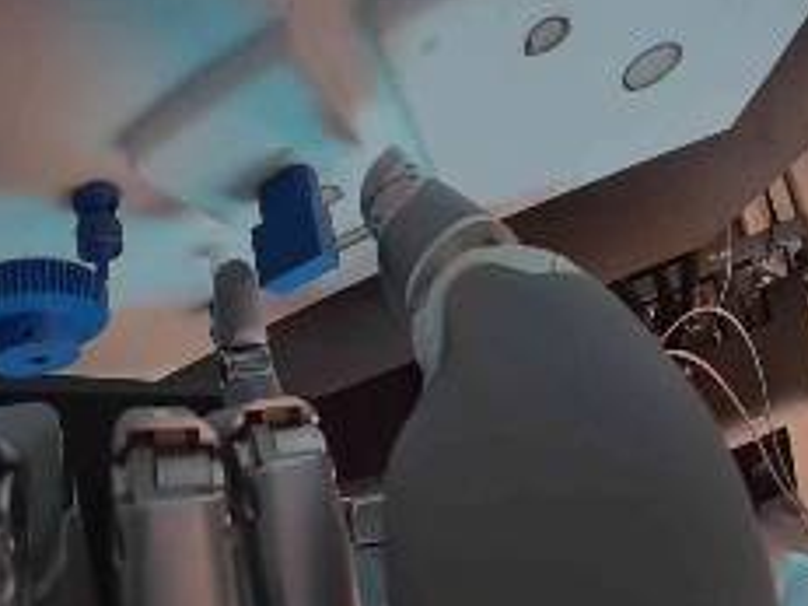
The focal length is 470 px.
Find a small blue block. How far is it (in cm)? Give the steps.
Position in the image: (295, 225)
Edge pixels: (257, 227), (334, 227)
Apparent span = 334 - 257 = 77 px
Physical span ~ 2.2 cm
Distance = focal length * physical span / apparent span = 470 * 2.2 / 77 = 13.4 cm
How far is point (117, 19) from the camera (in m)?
0.076
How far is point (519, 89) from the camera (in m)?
0.122
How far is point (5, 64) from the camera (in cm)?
7.2
